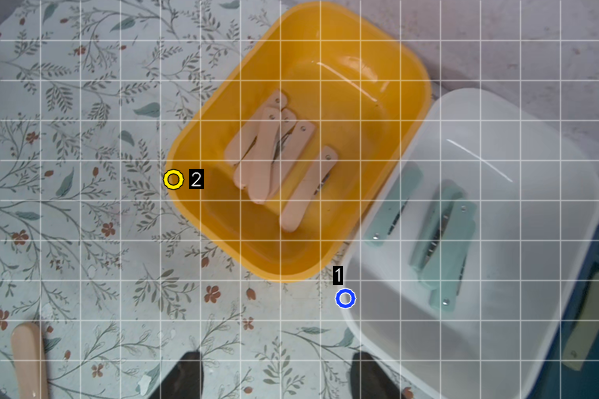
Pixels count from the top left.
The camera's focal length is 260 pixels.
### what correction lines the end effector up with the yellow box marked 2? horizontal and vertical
Left 90 mm; up 14 mm

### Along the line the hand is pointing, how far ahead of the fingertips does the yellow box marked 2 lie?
155 mm

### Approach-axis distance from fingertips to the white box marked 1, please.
99 mm

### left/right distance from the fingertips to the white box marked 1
Right 54 mm

